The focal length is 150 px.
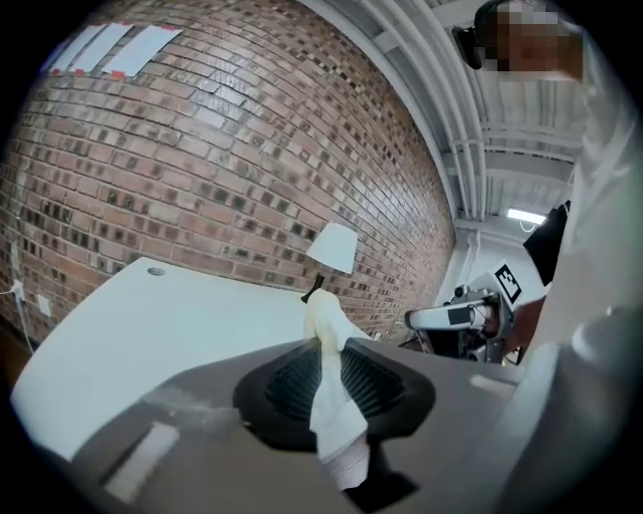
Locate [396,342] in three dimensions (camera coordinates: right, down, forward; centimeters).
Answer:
(101.6, 116.0, 191.9)

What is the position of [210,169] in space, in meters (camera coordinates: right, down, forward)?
(-0.396, -0.322, 0.399)

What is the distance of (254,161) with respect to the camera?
1.561ft

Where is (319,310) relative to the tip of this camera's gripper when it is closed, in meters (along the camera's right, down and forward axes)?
(-0.012, -0.016, 0.003)

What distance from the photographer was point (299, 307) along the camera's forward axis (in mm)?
575

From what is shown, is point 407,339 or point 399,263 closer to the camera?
point 399,263

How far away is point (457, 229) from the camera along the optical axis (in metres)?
2.30

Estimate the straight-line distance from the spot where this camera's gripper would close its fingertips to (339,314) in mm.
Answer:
14

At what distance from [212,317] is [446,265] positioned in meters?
3.42

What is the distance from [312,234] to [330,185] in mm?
255

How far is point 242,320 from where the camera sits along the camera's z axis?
1.136ft

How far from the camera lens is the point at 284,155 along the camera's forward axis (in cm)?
52.8

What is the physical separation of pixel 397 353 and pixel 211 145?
699 mm

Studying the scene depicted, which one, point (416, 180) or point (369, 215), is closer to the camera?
point (369, 215)

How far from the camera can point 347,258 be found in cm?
59.7

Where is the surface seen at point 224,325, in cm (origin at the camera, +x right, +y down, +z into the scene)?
(-23.1, 14.6, 29.5)

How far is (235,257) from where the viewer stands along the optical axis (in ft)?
1.77

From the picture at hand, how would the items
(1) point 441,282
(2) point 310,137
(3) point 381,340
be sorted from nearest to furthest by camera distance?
1. (2) point 310,137
2. (3) point 381,340
3. (1) point 441,282

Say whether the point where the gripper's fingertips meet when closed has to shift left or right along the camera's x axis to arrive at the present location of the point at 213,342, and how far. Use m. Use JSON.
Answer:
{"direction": "left", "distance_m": 0.225}

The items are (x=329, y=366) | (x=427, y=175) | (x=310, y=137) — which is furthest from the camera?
(x=427, y=175)

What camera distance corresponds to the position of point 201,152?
0.36 metres

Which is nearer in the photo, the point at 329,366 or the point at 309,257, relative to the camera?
the point at 329,366

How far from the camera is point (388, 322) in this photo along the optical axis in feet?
4.93

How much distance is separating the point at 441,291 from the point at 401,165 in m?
2.76

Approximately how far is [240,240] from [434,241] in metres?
2.11

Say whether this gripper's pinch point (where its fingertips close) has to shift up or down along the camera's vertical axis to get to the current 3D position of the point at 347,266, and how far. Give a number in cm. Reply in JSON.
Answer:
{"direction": "up", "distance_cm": 3.7}

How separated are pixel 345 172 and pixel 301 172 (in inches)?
9.68
